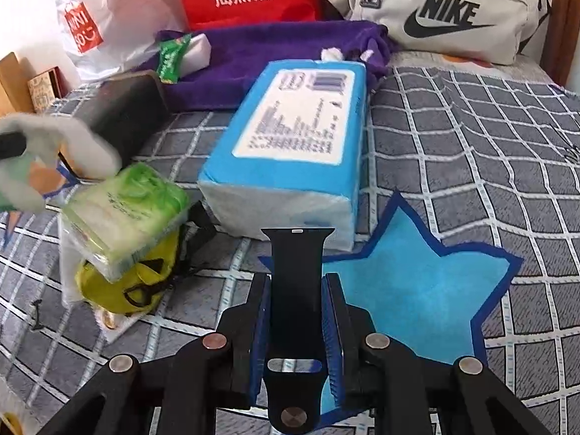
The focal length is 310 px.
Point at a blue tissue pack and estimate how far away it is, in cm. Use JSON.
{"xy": [285, 165], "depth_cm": 16.8}
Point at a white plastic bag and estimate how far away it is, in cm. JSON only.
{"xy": [110, 16], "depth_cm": 36.0}
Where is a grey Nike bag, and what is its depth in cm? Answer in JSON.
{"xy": [443, 5], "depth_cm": 33.3}
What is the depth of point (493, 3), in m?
0.309
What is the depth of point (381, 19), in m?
0.380
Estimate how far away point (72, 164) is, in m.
0.264
